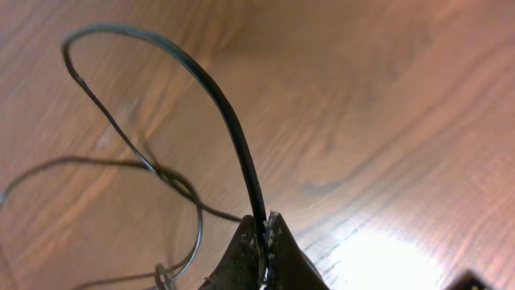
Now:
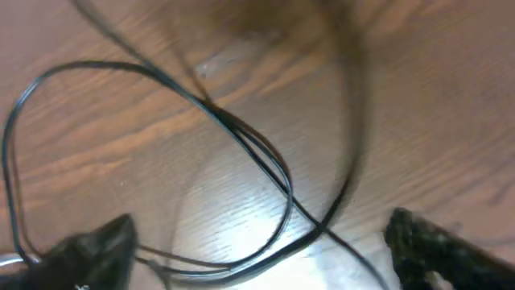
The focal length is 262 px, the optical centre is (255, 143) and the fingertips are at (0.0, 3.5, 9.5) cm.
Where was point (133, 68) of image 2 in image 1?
[59, 161]
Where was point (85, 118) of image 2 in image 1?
[39, 208]
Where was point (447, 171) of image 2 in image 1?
[287, 141]
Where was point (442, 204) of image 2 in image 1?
[295, 166]
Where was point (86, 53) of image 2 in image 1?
[27, 164]
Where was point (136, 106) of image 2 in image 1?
[69, 184]
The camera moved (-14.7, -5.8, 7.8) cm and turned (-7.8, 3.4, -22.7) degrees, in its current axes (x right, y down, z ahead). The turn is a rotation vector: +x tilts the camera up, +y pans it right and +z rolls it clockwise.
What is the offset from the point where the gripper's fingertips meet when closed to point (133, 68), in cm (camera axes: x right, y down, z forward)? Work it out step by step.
Match in image 1: (59, 161)
Lens distortion: small
With the camera's turn undone = (59, 161) rotated by (7.8, -3.4, 22.7) degrees = (46, 41)
Shift in x = 46 - 133 = -87 px
Pixels from centre = 46 - 255 = -209 px
Depth = (focal length * move right - pixels from centre * move ahead) / shift = (262 * (-14.7) - (-209) * 7.8) / (-87) = (-3851.4 - (-1630.2)) / (-87) = -2221.2 / (-87) = 25.5 cm
Right of the camera = (x - centre x) * depth / focal length = (133 - 255) * 25.5 / 262 = -11.9 cm
Down from the camera = (y - centre y) * depth / focal length = (68 - 143) * 25.5 / 262 = -7.3 cm
Offset = (right, down, depth) - fingertips = (-11.9, -7.3, 25.5) - (0.0, 3.5, 9.5) = (-11.9, -10.8, 16.0) cm
Is that point where the fingertips would close? no
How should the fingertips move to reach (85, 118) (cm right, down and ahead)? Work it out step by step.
Match in image 1: (39, 208)
Lens distortion: small
With the camera's turn undone = (39, 208) rotated by (7.8, -3.4, 22.7) degrees = (10, 79)
Shift in x = 10 - 85 = -75 px
Pixels from centre = 10 - 255 = -245 px
Depth = (focal length * move right - pixels from centre * move ahead) / shift = (262 * (-14.7) - (-245) * 7.8) / (-75) = (-3851.4 - (-1911)) / (-75) = -1940.4 / (-75) = 25.9 cm
Right of the camera = (x - centre x) * depth / focal length = (85 - 255) * 25.9 / 262 = -16.8 cm
Down from the camera = (y - centre y) * depth / focal length = (118 - 143) * 25.9 / 262 = -2.5 cm
Offset = (right, down, depth) - fingertips = (-16.8, -2.5, 25.9) - (0.0, 3.5, 9.5) = (-16.8, -6.0, 16.4) cm
Is that point where the fingertips would close? no
